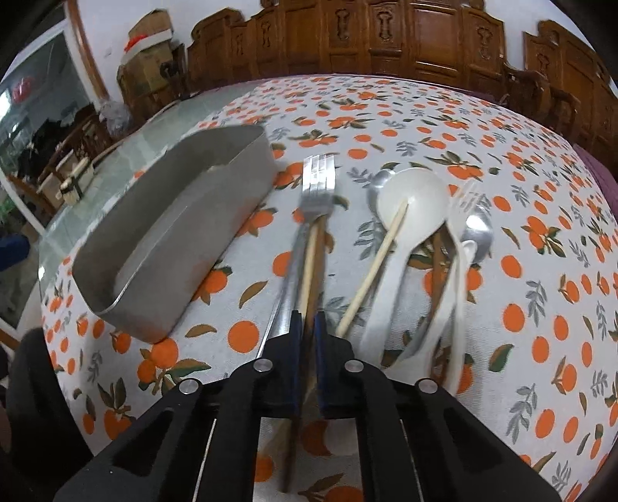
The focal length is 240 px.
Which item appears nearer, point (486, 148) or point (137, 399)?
point (137, 399)

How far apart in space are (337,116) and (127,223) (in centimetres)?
30.9

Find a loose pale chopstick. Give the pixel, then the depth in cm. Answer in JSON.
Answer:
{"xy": [378, 262], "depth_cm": 14.6}

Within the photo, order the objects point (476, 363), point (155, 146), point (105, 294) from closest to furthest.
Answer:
point (476, 363) < point (105, 294) < point (155, 146)

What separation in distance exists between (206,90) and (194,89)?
168 mm

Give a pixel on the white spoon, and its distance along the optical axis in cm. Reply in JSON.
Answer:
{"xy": [413, 193], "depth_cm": 15.8}

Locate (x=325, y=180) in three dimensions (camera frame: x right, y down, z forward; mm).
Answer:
(15, -64, 183)

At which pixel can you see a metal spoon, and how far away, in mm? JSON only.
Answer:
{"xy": [478, 232], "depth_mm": 131}

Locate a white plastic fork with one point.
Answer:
[460, 200]

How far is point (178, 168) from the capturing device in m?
0.23

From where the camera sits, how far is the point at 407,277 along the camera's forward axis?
0.14 meters

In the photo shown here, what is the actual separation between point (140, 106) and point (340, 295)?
1.98 meters

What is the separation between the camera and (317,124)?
293mm

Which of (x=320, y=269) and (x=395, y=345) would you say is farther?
(x=320, y=269)

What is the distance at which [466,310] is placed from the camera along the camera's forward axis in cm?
12.2

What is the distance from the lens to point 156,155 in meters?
0.37

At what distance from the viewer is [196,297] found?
0.16 meters

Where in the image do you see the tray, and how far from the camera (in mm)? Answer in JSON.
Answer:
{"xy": [216, 216], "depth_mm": 163}

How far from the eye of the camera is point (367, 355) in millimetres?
104

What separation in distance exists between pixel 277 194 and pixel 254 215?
0.03 m

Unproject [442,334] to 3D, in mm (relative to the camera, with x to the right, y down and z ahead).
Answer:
(78, 43, 117)

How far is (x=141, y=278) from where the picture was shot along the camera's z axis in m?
0.12
